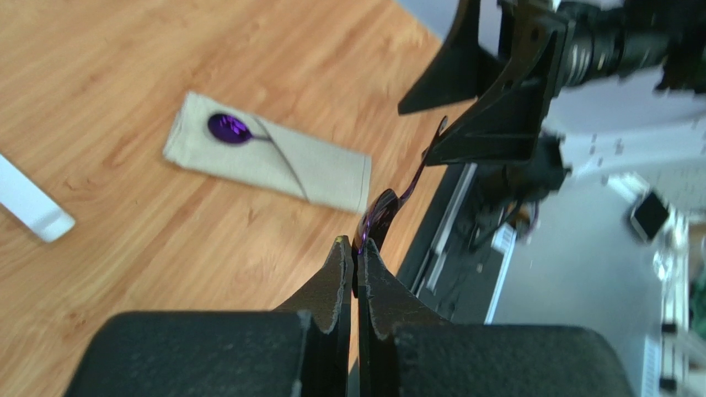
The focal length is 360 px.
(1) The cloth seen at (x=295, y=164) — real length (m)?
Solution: Probably 0.252 metres.
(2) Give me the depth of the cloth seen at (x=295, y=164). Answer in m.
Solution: Depth: 0.456 metres.
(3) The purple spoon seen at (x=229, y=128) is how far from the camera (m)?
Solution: Around 0.430 metres.
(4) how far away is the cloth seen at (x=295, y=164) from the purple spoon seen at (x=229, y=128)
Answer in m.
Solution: That's roughly 0.090 metres.
